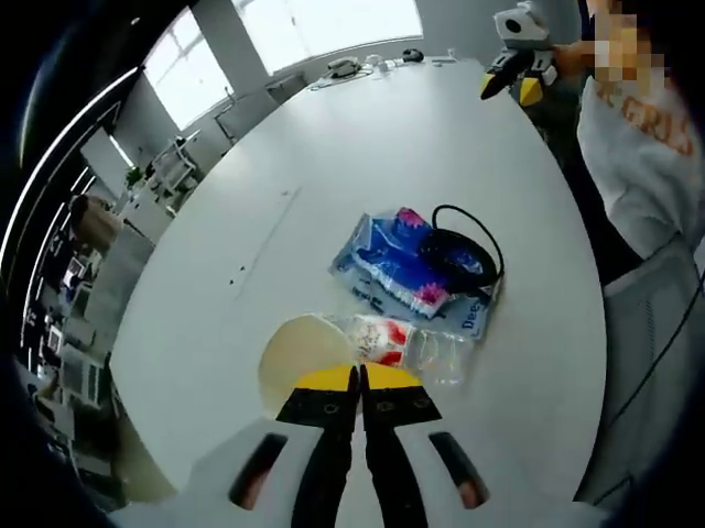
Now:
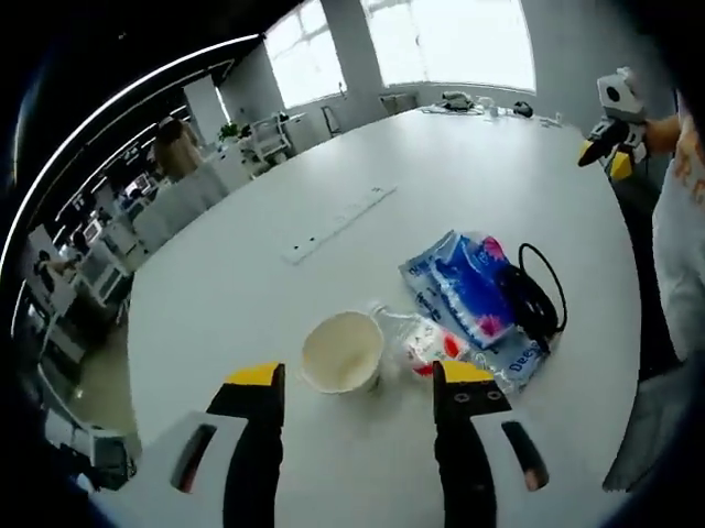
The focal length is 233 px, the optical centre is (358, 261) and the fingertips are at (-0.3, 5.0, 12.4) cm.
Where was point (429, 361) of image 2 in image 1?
[382, 354]
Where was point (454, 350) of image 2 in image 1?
[401, 336]
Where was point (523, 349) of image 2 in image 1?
[469, 304]
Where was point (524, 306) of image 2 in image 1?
[456, 267]
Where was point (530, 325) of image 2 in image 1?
[464, 286]
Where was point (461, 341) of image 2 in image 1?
[404, 324]
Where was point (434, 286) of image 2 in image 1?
[365, 275]
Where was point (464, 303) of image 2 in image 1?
[398, 281]
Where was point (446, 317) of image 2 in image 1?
[387, 300]
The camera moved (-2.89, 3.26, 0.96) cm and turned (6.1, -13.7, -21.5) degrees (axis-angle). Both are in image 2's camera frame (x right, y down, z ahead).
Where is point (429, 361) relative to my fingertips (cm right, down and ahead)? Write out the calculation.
Match in image 1: (382, 354)
Lens distortion: too large to triangulate
Estimated depth ~ 17.6 cm
Right of the camera ~ 5.9 cm
Down from the camera ~ 8.4 cm
From the fingertips = (right, down, depth) - fingertips = (5.9, 8.4, 17.6) - (-0.3, 5.0, 12.4) = (6.2, 3.4, 5.2) cm
Between the fingers? no
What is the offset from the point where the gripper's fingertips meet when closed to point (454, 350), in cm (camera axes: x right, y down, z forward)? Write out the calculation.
Match in image 1: (401, 336)
Lens distortion: too large to triangulate
Estimated depth ~ 17.6 cm
Right of the camera ~ 8.1 cm
Down from the camera ~ 7.6 cm
From the fingertips = (right, down, depth) - fingertips = (8.1, 7.6, 17.6) - (-0.3, 5.0, 12.4) = (8.4, 2.6, 5.2) cm
Between the fingers? no
